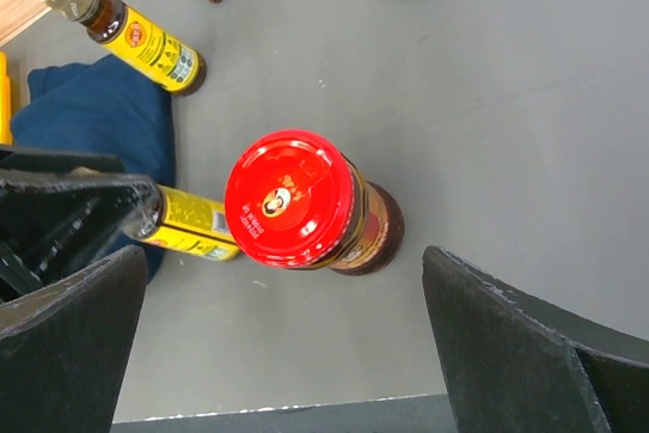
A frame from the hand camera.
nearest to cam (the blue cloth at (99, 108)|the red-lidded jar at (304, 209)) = The red-lidded jar.
